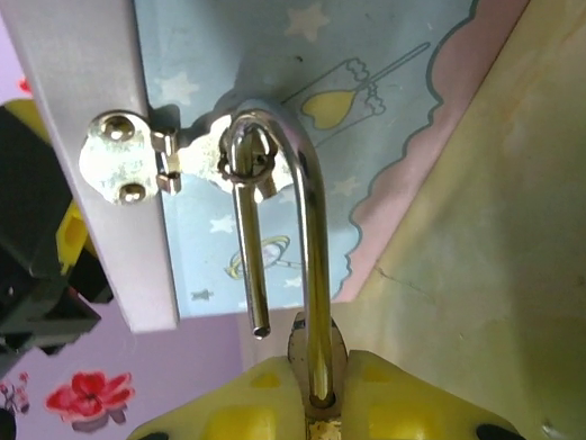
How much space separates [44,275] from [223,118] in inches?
4.04

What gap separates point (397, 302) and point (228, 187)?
0.197 ft

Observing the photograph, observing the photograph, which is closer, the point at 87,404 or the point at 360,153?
the point at 360,153

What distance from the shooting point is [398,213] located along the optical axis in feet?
0.373

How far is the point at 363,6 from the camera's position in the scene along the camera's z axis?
65mm

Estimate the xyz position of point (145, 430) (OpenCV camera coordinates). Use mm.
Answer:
(-22, 31, 67)

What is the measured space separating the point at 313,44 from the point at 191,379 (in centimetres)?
70.1

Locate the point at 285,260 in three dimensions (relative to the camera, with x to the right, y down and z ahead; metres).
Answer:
(-0.002, 0.011, 0.121)

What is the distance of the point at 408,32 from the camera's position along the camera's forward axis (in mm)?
70

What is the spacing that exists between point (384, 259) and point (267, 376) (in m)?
0.060

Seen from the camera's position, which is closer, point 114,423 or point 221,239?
point 221,239

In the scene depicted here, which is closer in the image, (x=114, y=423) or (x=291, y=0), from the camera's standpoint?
(x=291, y=0)

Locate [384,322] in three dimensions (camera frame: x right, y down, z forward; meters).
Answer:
(0.028, 0.031, 0.132)

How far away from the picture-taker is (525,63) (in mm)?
69

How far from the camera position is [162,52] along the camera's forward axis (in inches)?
2.65

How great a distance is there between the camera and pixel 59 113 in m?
0.072

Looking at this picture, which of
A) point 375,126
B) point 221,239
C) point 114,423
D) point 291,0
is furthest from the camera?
point 114,423

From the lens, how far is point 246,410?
7.3cm

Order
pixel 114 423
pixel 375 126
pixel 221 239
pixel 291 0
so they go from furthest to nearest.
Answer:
pixel 114 423
pixel 221 239
pixel 375 126
pixel 291 0

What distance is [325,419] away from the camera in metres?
0.077

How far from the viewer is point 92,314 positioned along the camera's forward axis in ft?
0.640

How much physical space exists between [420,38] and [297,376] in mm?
64

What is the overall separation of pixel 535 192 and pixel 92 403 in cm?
73.1
